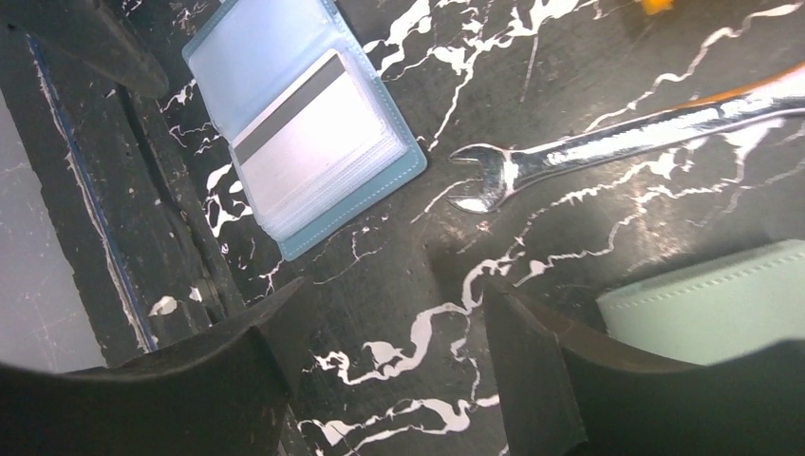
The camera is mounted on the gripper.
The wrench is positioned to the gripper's right.
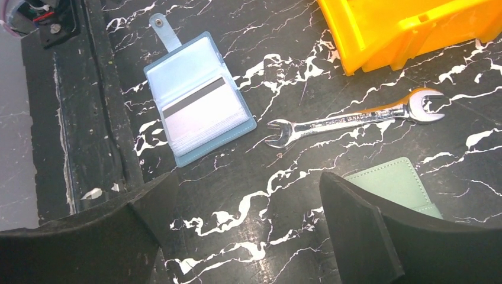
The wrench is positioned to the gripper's right.
